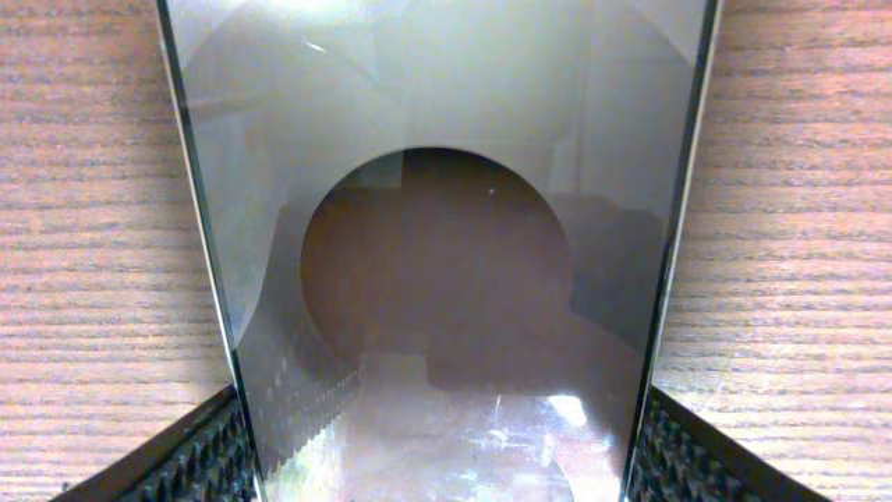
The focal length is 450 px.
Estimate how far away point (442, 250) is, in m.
0.08
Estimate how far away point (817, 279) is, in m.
0.09
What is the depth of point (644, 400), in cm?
8.5
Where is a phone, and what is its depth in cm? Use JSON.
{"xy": [438, 144], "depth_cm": 7.1}
